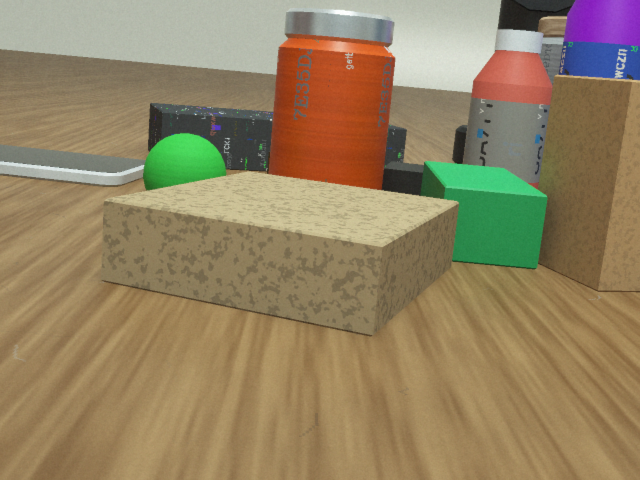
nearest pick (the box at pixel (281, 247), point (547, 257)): The box at pixel (281, 247)
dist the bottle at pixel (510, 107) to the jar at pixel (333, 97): 6.4 in
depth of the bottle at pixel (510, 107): 21.0 in
